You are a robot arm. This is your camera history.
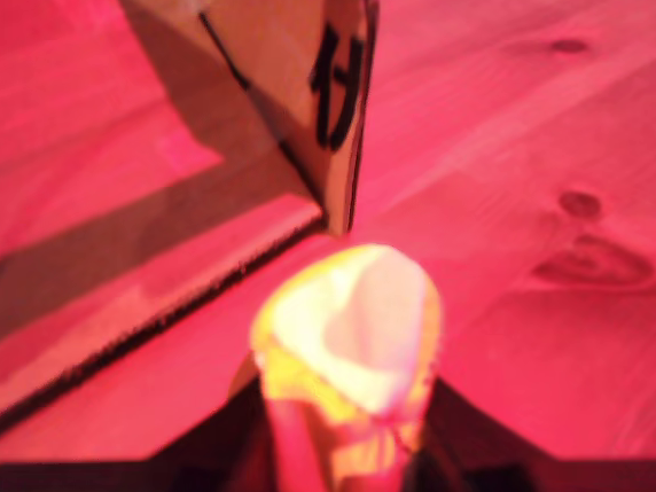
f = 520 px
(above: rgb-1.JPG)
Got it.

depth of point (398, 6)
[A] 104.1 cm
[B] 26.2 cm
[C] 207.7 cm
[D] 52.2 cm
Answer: [B]
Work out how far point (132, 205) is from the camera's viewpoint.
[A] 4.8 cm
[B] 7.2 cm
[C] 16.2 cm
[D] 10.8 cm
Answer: [C]
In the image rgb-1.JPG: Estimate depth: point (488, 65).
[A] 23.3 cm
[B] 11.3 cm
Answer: [A]
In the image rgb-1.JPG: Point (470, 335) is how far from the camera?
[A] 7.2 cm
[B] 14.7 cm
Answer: [B]
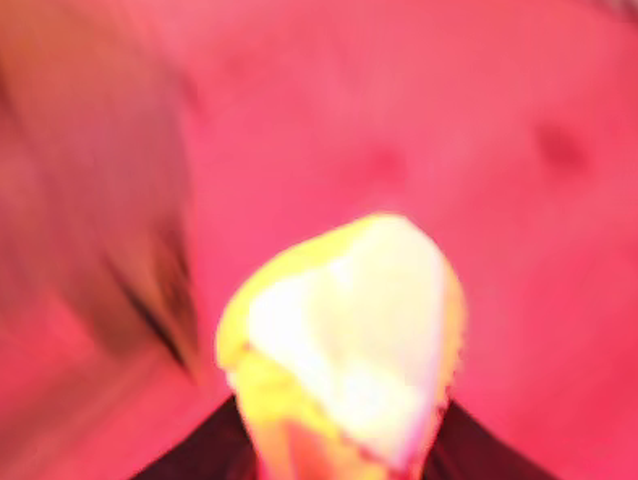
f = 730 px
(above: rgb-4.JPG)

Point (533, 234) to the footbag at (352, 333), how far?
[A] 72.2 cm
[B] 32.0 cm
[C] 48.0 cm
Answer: [B]
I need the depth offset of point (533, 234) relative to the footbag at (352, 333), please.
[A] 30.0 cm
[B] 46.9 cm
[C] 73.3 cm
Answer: [A]
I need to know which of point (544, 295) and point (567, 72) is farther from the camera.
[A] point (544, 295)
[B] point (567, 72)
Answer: [B]
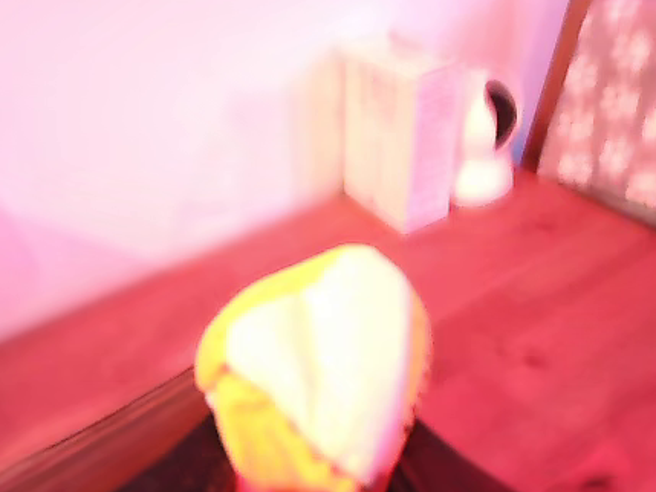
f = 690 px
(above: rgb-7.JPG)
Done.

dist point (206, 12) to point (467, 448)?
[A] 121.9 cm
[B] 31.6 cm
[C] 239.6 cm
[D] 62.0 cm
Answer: [B]
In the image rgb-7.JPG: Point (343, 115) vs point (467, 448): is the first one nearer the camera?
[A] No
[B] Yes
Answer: [A]
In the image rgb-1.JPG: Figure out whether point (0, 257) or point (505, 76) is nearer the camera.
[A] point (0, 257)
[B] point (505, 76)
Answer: [A]
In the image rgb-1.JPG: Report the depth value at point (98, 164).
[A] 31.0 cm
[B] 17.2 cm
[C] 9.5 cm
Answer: [B]
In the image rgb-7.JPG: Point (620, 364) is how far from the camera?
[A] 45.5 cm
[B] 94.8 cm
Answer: [A]
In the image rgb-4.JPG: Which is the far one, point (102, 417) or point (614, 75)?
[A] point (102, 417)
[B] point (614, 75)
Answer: [B]
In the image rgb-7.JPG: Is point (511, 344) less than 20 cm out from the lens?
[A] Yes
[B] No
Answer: [B]
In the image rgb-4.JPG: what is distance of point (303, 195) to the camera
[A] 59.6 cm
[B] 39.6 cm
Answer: [B]
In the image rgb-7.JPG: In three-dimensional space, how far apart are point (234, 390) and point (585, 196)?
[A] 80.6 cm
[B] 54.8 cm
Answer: [B]
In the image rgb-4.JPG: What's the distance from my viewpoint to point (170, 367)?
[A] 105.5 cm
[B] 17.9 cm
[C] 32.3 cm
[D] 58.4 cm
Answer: [C]
